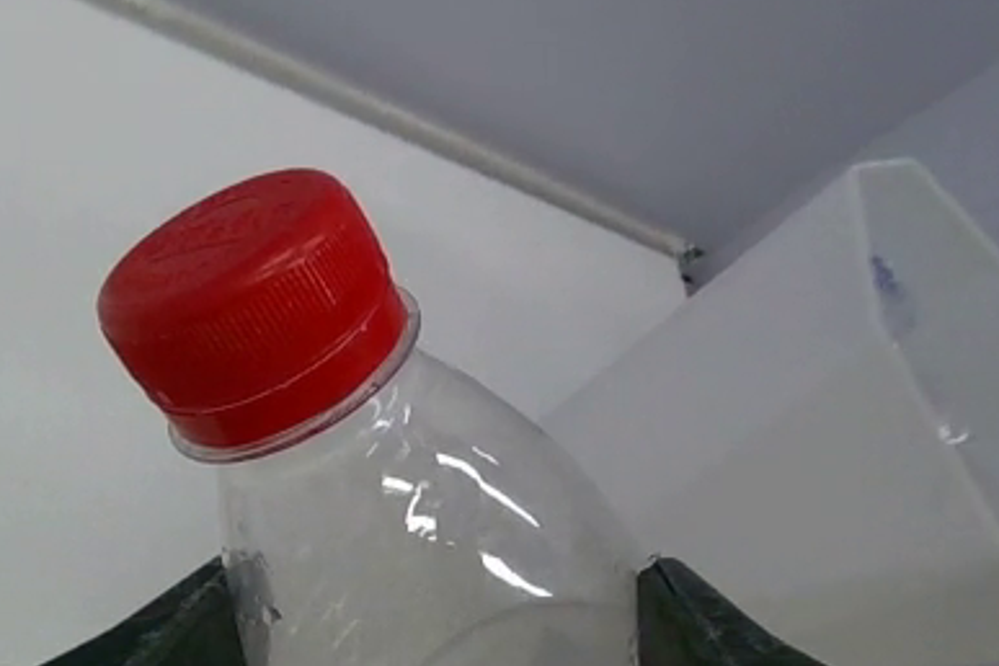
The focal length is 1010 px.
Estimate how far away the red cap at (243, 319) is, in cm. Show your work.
Physical size ≈ 3.1 cm
Opposite edges: (141, 381), (376, 240)
Size in the image = √((376 − 141)² + (381 − 240)²) = 274 px
Distance from the camera = focal length × physical size / size in the image = 1010 × 3.1 / 274 = 11.4 cm
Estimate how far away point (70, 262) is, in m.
0.473
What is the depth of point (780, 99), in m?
0.765
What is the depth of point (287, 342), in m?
0.110
